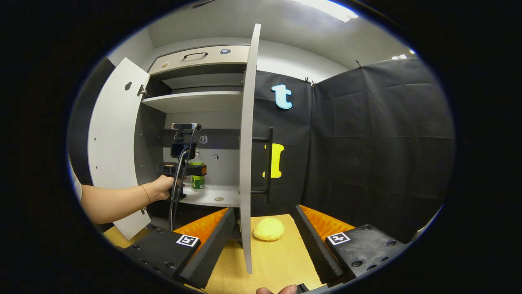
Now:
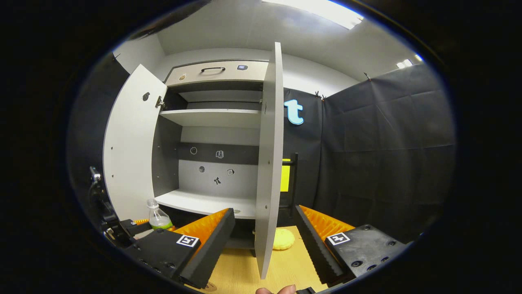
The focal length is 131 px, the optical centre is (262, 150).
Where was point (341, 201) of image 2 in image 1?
[331, 189]
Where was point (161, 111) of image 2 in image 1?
[143, 99]
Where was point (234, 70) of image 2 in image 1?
[216, 54]
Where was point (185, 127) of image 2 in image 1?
[169, 114]
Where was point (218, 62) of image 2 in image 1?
[202, 48]
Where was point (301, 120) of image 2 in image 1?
[289, 104]
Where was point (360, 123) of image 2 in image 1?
[350, 109]
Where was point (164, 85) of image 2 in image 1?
[147, 73]
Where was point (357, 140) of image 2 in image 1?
[347, 126]
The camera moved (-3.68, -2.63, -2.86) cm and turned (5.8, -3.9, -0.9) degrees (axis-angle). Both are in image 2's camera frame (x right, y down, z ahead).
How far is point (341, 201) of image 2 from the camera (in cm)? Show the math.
In image 1: (331, 189)
Lens distortion: too large to triangulate
Estimated depth ≈ 86.0 cm
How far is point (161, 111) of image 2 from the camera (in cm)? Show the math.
In image 1: (143, 99)
Lens distortion: too large to triangulate
Estimated depth ≈ 44.7 cm
